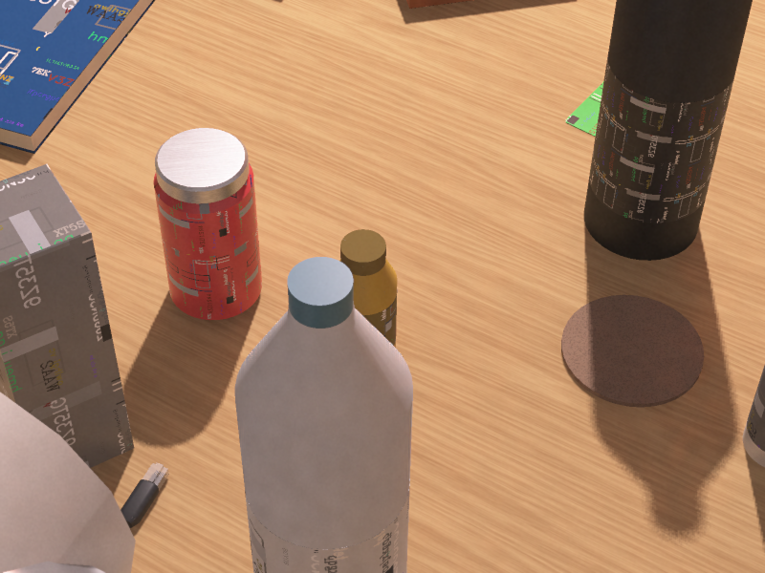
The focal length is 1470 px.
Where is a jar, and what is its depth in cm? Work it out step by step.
Position in the image: (208, 222)
Edges: (196, 129), (224, 318)
Size in the image = sqrt((224 - 196)**2 + (318 - 129)**2) = 191 px
Actual size ~ 14.0 cm
Depth = focal length * actual size / size in the image = 1470 * 14.0 / 191 = 107.7 cm
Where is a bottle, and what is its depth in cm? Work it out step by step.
Position in the image: (325, 435)
Edges: (237, 414), (411, 414)
Size in the image = 411 - 237 = 174 px
Actual size ~ 8.4 cm
Depth = focal length * actual size / size in the image = 1470 * 8.4 / 174 = 71.0 cm
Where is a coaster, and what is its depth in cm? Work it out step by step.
Position in the image: (632, 350)
Edges: (561, 351), (703, 351)
Size in the image = 703 - 561 = 142 px
Actual size ~ 10.0 cm
Depth = focal length * actual size / size in the image = 1470 * 10.0 / 142 = 103.5 cm
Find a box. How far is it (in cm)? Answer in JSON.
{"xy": [57, 320], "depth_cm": 86.5}
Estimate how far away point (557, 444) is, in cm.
99.1
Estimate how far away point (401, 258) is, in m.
1.106
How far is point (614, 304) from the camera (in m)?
1.071
